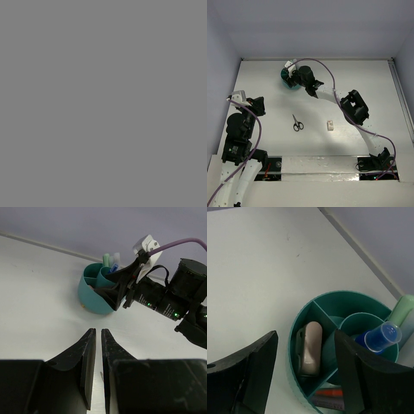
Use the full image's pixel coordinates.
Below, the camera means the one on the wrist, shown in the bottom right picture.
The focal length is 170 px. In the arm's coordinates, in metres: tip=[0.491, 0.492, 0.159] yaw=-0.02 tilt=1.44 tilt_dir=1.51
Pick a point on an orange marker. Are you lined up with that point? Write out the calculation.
Orange marker: pixel (329, 393)
Spot straight below the gripper: (299, 347)
Gap right in the picture ~ 0.042 m
Gap up in the picture ~ -0.039 m
Picture right, in the arm's axes = (cos(yaw), sin(yaw)) = (cos(-0.02), sin(-0.02)) = (1.000, -0.020)
Picture up, in the arm's axes = (-sin(yaw), cos(yaw)) = (0.020, 1.000)
Move = gap right * picture right + gap up * picture up = 0.042 * (1.000, -0.020) + (-0.039) * (0.020, 1.000) = (0.041, -0.040) m
Goal = tip + move = (0.491, 0.492) + (0.041, -0.040) = (0.532, 0.452) m
Length of the move = sqrt(0.041**2 + (-0.040)**2) = 0.057 m
Lined up (within 0.02 m)? 0.057 >= 0.02, so no
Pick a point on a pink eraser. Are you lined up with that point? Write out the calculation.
Pink eraser: pixel (310, 347)
Spot straight below the gripper: (299, 347)
Gap right in the picture ~ 0.011 m
Gap up in the picture ~ -0.001 m
Picture right, in the arm's axes = (cos(yaw), sin(yaw)) = (cos(-0.02), sin(-0.02)) = (1.000, -0.020)
Picture up, in the arm's axes = (-sin(yaw), cos(yaw)) = (0.020, 1.000)
Move = gap right * picture right + gap up * picture up = 0.011 * (1.000, -0.020) + (-0.001) * (0.020, 1.000) = (0.011, -0.001) m
Goal = tip + move = (0.491, 0.492) + (0.011, -0.001) = (0.502, 0.491) m
Length of the move = sqrt(0.011**2 + (-0.001)**2) = 0.011 m
Lined up (within 0.02 m)? 0.011 < 0.02, so yes
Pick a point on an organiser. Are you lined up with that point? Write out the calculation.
Organiser: pixel (345, 299)
Spot straight below the gripper: (299, 347)
Gap right in the picture ~ 0.061 m
Gap up in the picture ~ 0.071 m
Picture right, in the arm's axes = (cos(yaw), sin(yaw)) = (cos(-0.02), sin(-0.02)) = (1.000, -0.020)
Picture up, in the arm's axes = (-sin(yaw), cos(yaw)) = (0.020, 1.000)
Move = gap right * picture right + gap up * picture up = 0.061 * (1.000, -0.020) + 0.071 * (0.020, 1.000) = (0.062, 0.070) m
Goal = tip + move = (0.491, 0.492) + (0.062, 0.070) = (0.553, 0.562) m
Length of the move = sqrt(0.062**2 + 0.070**2) = 0.094 m
Lined up (within 0.02 m)? 0.094 >= 0.02, so no
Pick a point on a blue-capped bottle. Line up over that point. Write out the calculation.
Blue-capped bottle: pixel (383, 335)
Spot straight below the gripper: (299, 347)
Gap right in the picture ~ 0.049 m
Gap up in the picture ~ -0.013 m (measured parallel to the ground, though from here the point appears above the landing spot)
Picture right, in the arm's axes = (cos(yaw), sin(yaw)) = (cos(-0.02), sin(-0.02)) = (1.000, -0.020)
Picture up, in the arm's axes = (-sin(yaw), cos(yaw)) = (0.020, 1.000)
Move = gap right * picture right + gap up * picture up = 0.049 * (1.000, -0.020) + (-0.013) * (0.020, 1.000) = (0.049, -0.014) m
Goal = tip + move = (0.491, 0.492) + (0.049, -0.014) = (0.540, 0.478) m
Length of the move = sqrt(0.049**2 + (-0.014)**2) = 0.051 m
Lined up before moving (within 0.02 m)? 0.051 >= 0.02, so no
